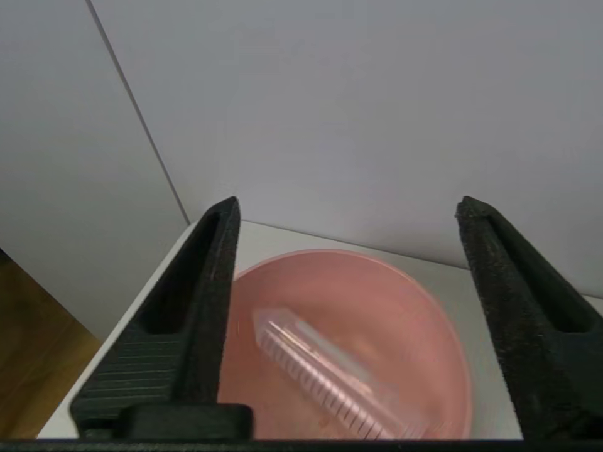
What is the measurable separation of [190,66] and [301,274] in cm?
15.2

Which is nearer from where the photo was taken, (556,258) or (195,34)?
(195,34)

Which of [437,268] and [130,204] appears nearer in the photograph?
[437,268]

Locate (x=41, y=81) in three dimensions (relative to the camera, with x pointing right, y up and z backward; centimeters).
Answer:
(-20.0, 11.1, -31.5)

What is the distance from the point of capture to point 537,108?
0.209m

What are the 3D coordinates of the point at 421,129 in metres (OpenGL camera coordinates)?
(0.073, 0.059, -0.244)

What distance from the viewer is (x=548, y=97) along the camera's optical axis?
0.667 feet

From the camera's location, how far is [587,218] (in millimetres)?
250

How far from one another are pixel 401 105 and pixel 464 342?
0.559 feet

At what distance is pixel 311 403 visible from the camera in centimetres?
25.9

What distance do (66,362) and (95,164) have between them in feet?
3.357

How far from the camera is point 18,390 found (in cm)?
113.3

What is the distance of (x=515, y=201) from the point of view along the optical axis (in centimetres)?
26.0

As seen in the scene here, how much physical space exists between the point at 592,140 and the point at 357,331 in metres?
0.179

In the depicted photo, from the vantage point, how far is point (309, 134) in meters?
0.275

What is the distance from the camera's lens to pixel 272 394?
0.264 m

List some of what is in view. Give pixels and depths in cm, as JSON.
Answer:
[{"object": "pink bowl", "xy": [400, 302], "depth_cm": 24.5}]

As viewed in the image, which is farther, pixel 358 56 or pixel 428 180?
pixel 428 180
